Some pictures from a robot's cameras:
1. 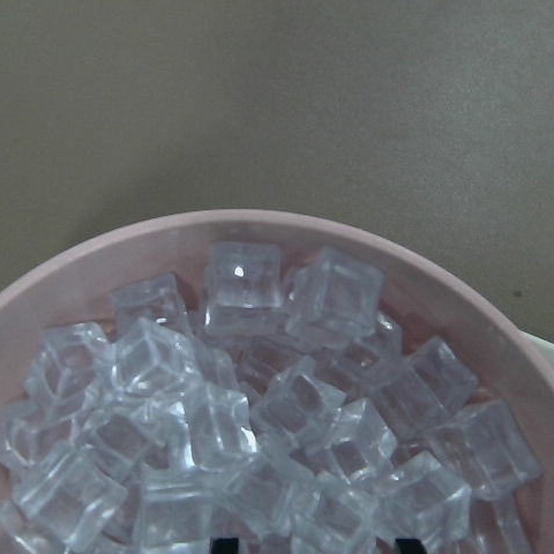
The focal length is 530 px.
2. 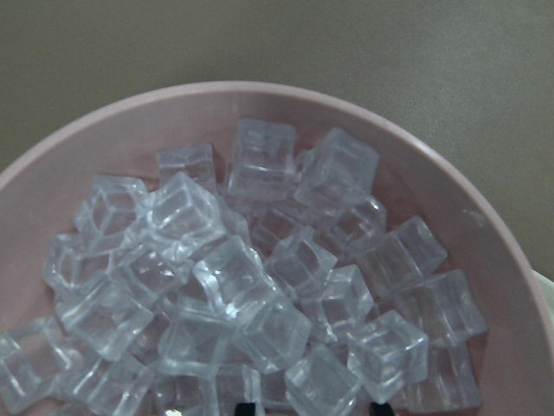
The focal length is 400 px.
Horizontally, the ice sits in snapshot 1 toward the right.
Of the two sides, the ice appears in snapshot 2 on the right.
